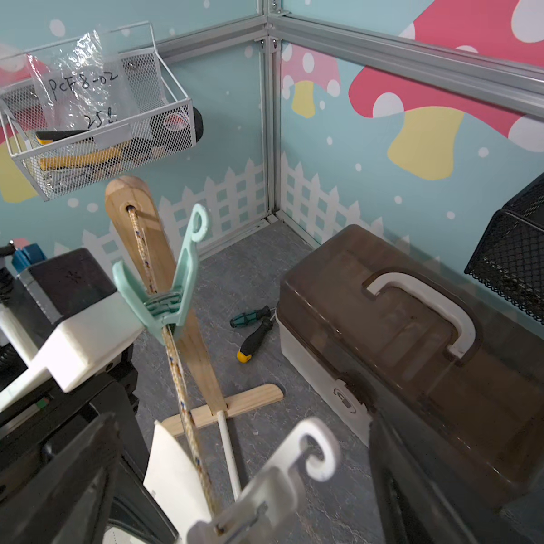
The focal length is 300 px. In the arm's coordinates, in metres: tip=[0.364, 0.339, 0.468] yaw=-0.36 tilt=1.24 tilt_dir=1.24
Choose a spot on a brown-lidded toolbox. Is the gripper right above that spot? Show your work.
Brown-lidded toolbox: at (424, 339)
Spot straight below the gripper: (259, 532)
Gap right in the picture ≈ 0.201 m
Gap up in the picture ≈ 0.165 m
Picture right, in the arm's axes = (cos(yaw), sin(yaw)) = (cos(-0.36), sin(-0.36)) = (0.936, -0.352)
Picture up, in the arm's axes = (-sin(yaw), cos(yaw)) = (0.352, 0.936)
Move = gap right × picture right + gap up × picture up = 0.201 × (0.936, -0.352) + 0.165 × (0.352, 0.936) = (0.246, 0.084) m
Target = tip + move = (0.364, 0.339) + (0.246, 0.084) = (0.610, 0.423) m
Length of the move = √(0.246² + 0.084²) = 0.260 m
Lined up (within 0.02 m)? 0.260 ≥ 0.02, so no
